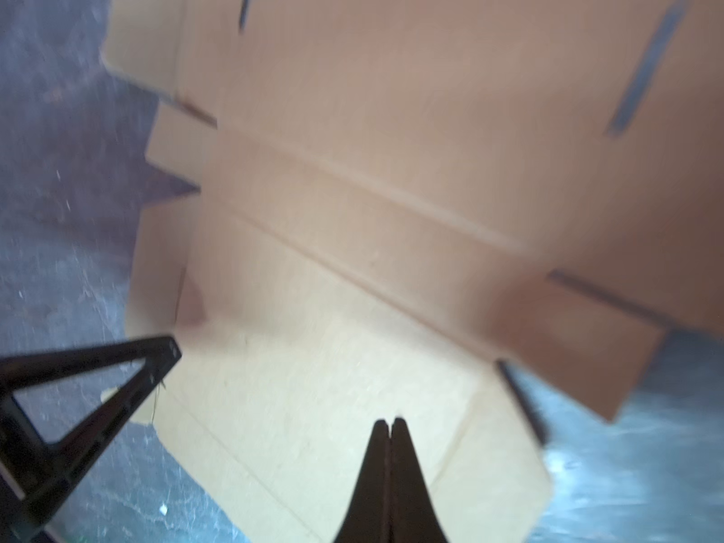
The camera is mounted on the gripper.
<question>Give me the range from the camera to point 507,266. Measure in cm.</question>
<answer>12.1 cm.</answer>
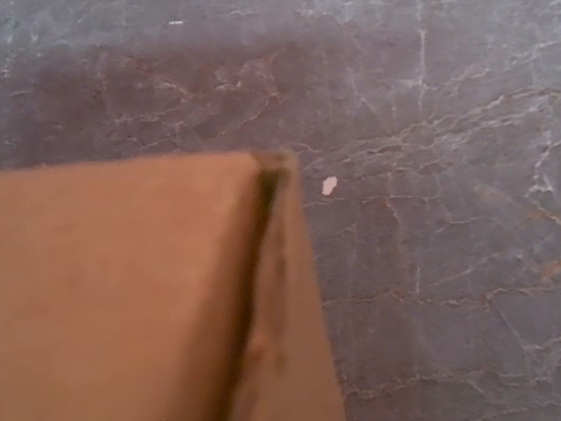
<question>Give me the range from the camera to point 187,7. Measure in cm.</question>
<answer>20.4 cm.</answer>
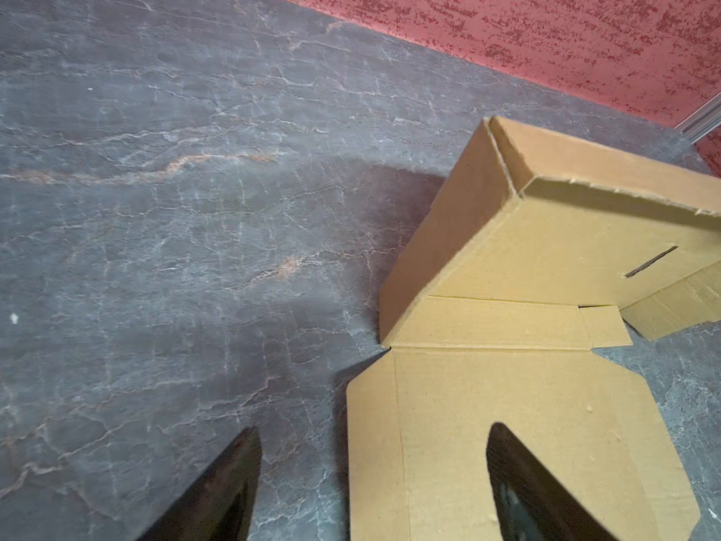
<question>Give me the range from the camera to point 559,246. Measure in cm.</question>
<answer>19.6 cm.</answer>
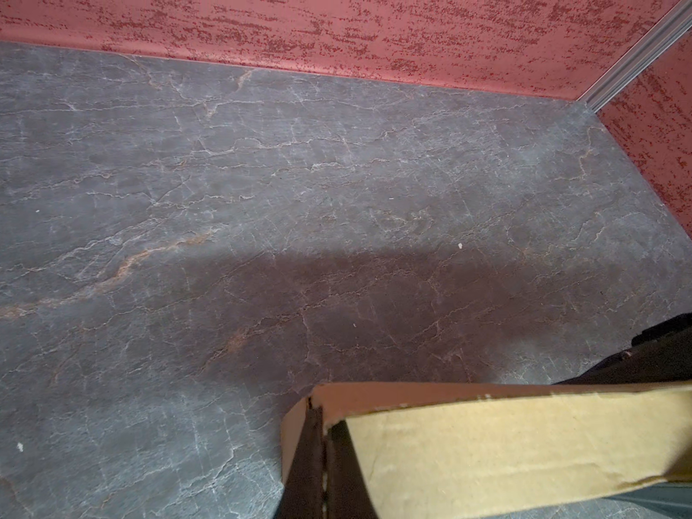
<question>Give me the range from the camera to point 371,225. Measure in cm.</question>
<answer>33.7 cm.</answer>
